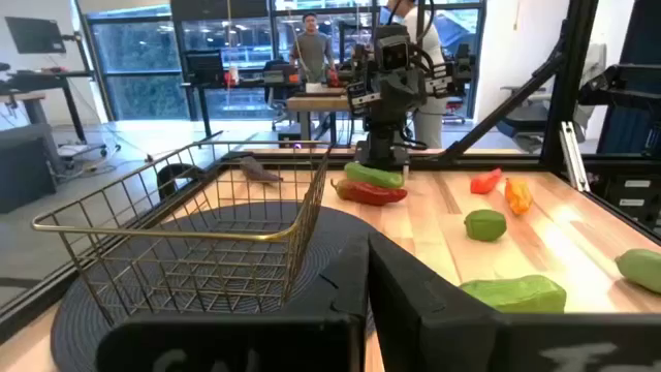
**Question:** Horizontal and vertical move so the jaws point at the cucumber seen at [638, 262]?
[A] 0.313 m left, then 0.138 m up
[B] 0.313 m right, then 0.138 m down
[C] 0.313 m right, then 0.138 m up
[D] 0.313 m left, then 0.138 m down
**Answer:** [B]

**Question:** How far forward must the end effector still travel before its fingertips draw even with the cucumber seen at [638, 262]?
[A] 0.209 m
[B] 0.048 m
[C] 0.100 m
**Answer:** [A]

